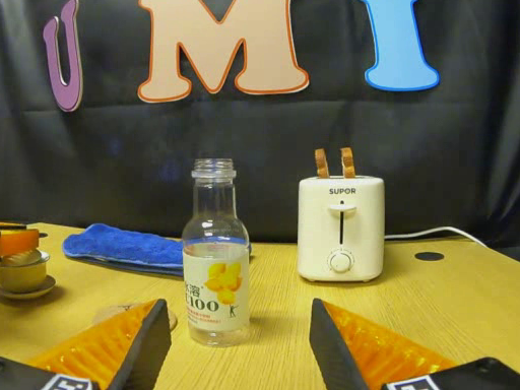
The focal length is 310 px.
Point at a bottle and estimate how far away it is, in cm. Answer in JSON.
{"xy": [213, 238], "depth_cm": 25.7}
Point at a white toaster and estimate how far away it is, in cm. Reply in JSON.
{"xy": [340, 202], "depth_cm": 40.8}
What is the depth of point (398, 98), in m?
0.540
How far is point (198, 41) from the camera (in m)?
0.582
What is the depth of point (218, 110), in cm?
60.8
